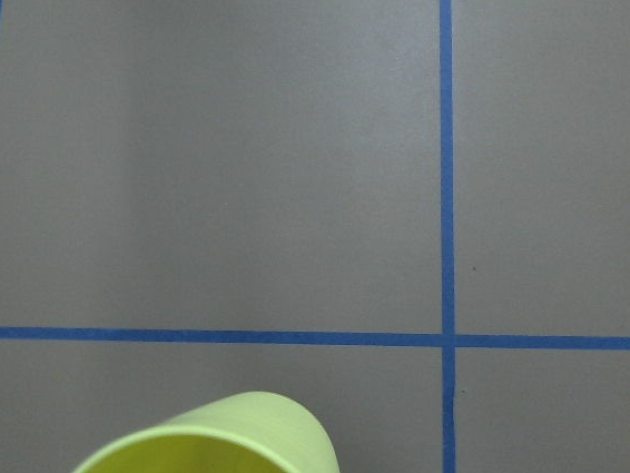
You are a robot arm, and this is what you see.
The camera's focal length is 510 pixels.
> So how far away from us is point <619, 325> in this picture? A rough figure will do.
The camera is 41 cm from point <619, 325>.
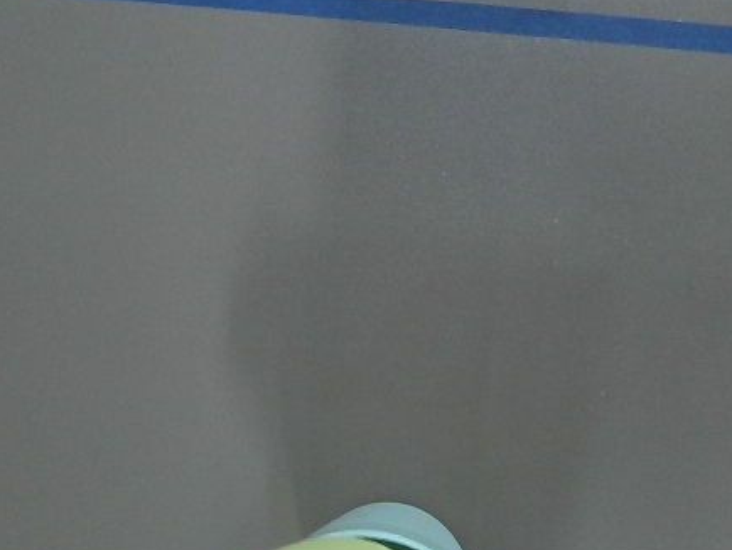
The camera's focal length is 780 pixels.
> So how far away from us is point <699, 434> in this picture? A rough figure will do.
The camera is 28 cm from point <699, 434>.
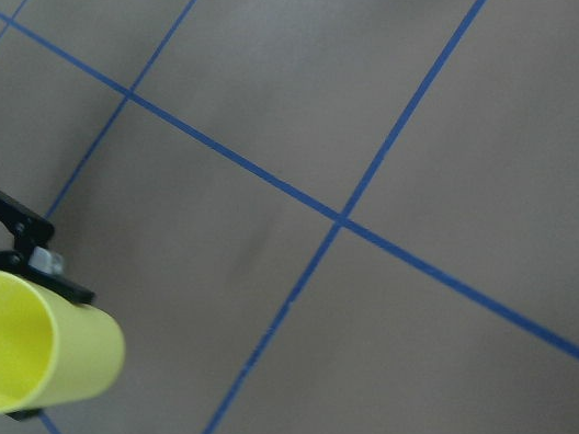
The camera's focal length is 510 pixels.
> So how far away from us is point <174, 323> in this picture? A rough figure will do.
The camera is 58 cm from point <174, 323>.
